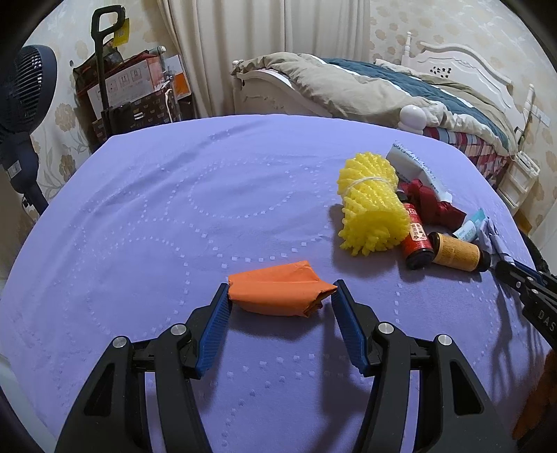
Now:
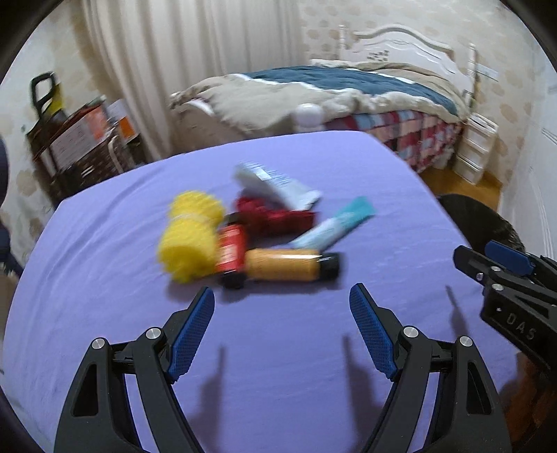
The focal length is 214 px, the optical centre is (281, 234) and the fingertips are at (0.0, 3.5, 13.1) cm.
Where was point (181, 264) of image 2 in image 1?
[380, 231]
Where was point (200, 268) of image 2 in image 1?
[389, 240]
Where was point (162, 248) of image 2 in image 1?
[368, 209]
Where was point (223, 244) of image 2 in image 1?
[411, 220]
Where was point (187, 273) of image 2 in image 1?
[377, 243]
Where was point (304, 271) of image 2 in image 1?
[472, 262]
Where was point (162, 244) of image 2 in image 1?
[366, 204]
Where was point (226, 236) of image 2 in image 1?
[410, 213]
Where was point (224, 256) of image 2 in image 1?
[416, 233]
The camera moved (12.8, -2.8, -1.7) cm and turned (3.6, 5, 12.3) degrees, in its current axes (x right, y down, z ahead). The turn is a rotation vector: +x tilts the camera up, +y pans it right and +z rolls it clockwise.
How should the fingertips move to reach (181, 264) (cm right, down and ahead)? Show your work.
Match in image 1: (380, 231)
Lens distortion: too large to triangulate
Depth by eye ≈ 14.9 cm
Right of the camera ≈ -7.6 cm
Down from the camera ≈ 2.3 cm
From the fingertips = (right, down, depth) - fingertips = (-7.6, 2.3, 14.9) - (0.0, 3.5, 13.1) = (-7.6, -1.2, 1.8) cm
Is that point where the fingertips would close? no
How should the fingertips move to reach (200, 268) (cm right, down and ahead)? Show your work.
Match in image 1: (389, 240)
Lens distortion: too large to triangulate
Depth by eye ≈ 15.7 cm
Right of the camera ≈ -6.3 cm
Down from the camera ≈ 2.7 cm
From the fingertips = (right, down, depth) - fingertips = (-6.3, 2.7, 15.7) - (0.0, 3.5, 13.1) = (-6.3, -0.8, 2.6) cm
Is that point where the fingertips would close? no
